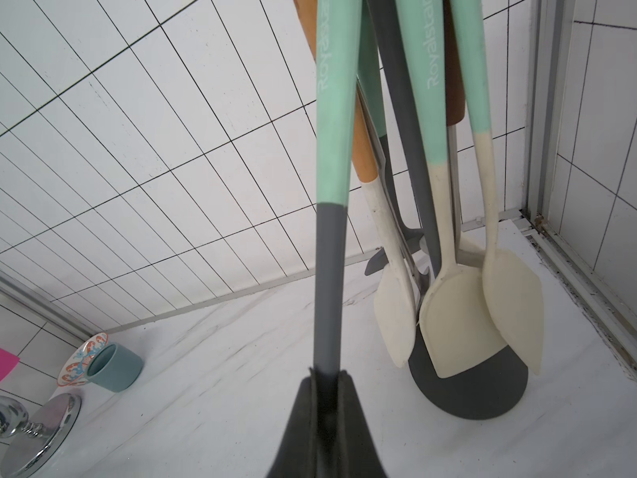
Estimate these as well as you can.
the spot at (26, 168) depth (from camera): 51.0 cm.
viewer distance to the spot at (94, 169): 50.4 cm.
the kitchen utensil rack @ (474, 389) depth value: 31.5 cm.
